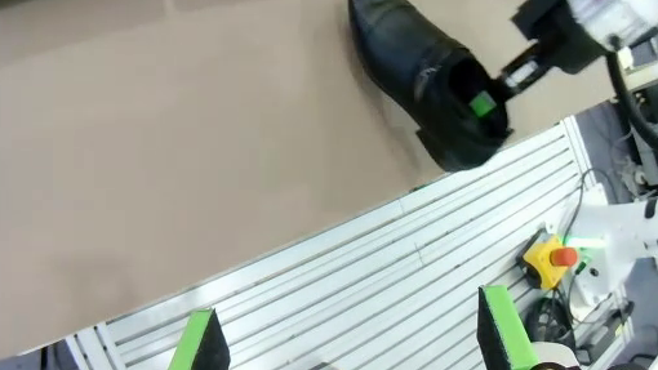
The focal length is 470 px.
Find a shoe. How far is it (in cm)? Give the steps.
Pixel: (421, 66)
Opposite edges: (387, 95), (456, 41)
Apparent size = sqrt((456 - 387)^2 + (95 - 41)^2) = 88 px
True size ≈ 10.2 cm
Distance from the camera = focal length * true size / apparent size = 470 * 10.2 / 88 = 54.5 cm
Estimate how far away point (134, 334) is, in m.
0.53
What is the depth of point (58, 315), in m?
0.38
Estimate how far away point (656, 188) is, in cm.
246.7
